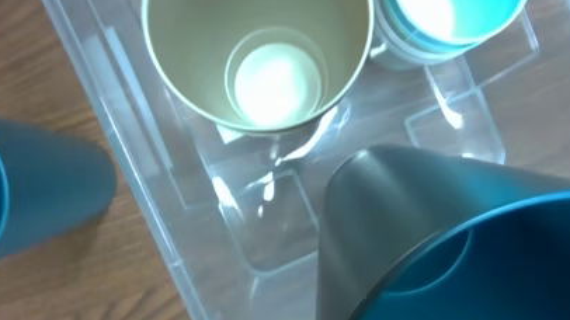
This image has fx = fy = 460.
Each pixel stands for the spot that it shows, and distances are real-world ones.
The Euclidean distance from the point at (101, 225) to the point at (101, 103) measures 16 centimeters.
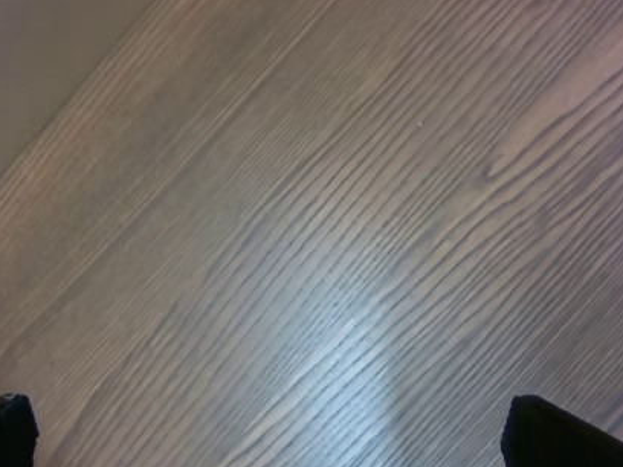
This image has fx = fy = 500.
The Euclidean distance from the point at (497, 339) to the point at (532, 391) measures 4 centimeters.
